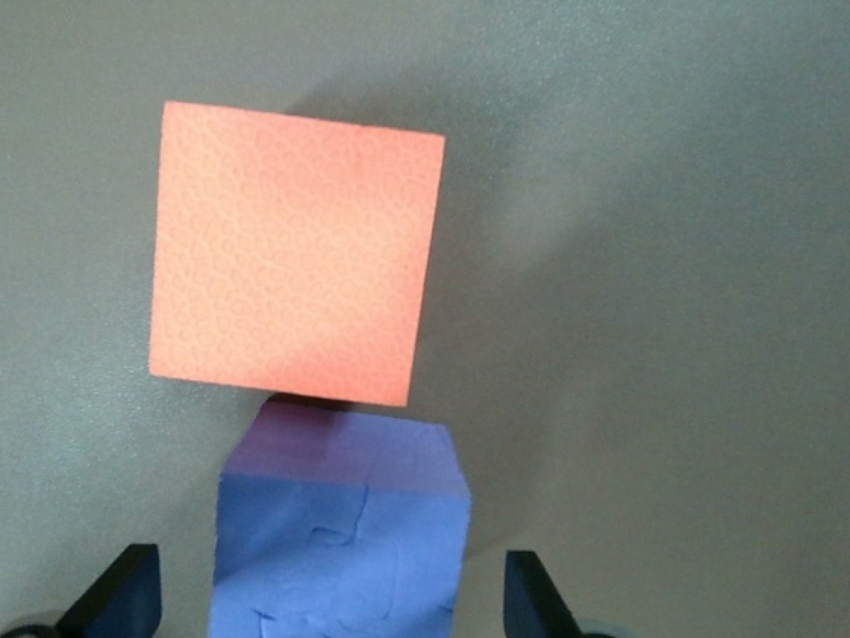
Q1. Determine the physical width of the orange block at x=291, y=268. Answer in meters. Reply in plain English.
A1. The real width of the orange block at x=291, y=268 is roughly 0.059 m.

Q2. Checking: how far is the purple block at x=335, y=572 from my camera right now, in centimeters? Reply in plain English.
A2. The estimated depth of the purple block at x=335, y=572 from the camera is 14.5 cm.

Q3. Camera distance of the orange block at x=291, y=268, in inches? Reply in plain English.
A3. The orange block at x=291, y=268 has a depth from the camera of 5.1 in.

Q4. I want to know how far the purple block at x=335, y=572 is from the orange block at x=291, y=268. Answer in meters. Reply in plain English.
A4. The Euclidean distance from the purple block at x=335, y=572 to the orange block at x=291, y=268 measures 0.075 m.

